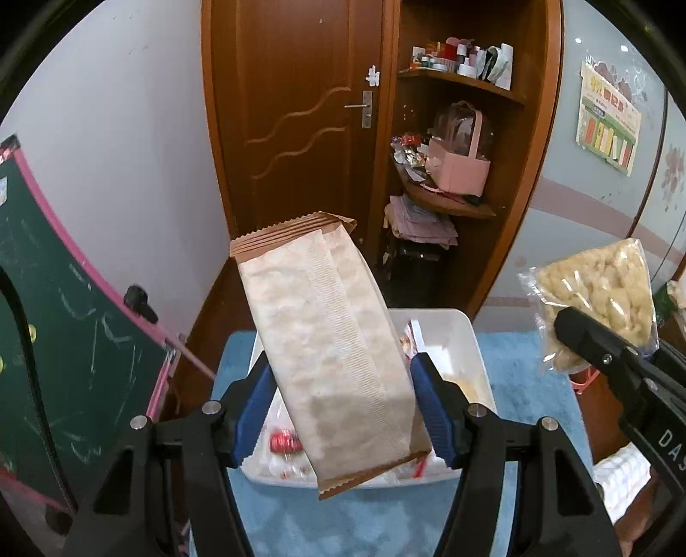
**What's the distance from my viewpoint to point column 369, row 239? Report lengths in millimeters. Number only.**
1534

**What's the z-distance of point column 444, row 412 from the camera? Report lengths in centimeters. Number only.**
7.5

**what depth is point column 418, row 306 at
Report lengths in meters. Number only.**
1.320

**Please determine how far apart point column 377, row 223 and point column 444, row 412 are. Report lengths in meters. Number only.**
1.453

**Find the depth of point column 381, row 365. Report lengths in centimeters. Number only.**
10.4

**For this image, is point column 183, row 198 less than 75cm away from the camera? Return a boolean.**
False

